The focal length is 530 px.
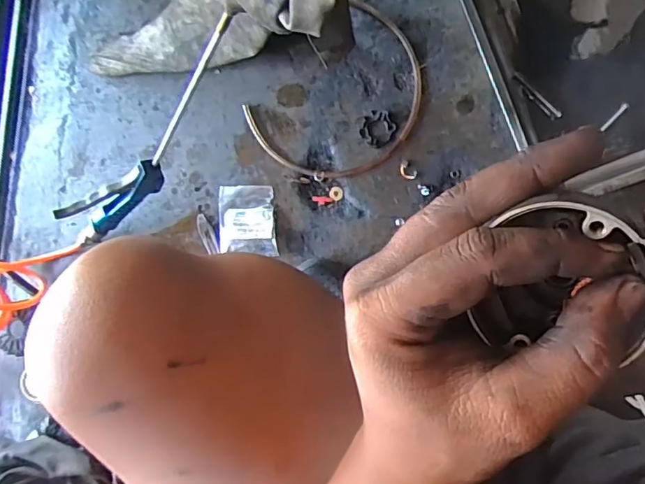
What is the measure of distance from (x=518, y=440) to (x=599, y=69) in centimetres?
57.1

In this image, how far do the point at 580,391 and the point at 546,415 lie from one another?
0.01 metres

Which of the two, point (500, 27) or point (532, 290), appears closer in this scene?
point (532, 290)

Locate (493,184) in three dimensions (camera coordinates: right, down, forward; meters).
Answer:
(0.058, -0.020, 0.176)

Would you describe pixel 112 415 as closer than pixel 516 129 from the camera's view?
Yes

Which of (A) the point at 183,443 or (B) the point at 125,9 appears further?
(B) the point at 125,9

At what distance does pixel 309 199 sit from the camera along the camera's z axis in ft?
2.19

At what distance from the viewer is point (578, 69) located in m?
0.60

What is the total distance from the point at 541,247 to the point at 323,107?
1.752 feet

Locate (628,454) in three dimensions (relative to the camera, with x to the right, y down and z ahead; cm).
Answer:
(19.7, 13.6, 32.6)

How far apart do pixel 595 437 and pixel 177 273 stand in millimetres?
298

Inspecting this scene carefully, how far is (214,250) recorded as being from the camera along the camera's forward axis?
685 mm

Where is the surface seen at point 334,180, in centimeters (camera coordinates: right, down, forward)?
(1.5, -7.8, 66.3)

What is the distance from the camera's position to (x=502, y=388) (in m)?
0.16

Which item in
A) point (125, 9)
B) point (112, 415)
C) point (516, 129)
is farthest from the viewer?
point (125, 9)

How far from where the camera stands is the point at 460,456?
6.71 inches

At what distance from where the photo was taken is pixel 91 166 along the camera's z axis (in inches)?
28.77

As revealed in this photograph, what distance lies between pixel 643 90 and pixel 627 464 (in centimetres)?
43.9

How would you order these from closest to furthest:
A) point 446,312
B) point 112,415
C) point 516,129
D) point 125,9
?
point 446,312, point 112,415, point 516,129, point 125,9

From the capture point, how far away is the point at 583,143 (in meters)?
0.17

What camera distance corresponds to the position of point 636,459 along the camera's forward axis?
0.32 metres

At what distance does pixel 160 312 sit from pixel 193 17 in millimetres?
519

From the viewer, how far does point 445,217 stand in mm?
183
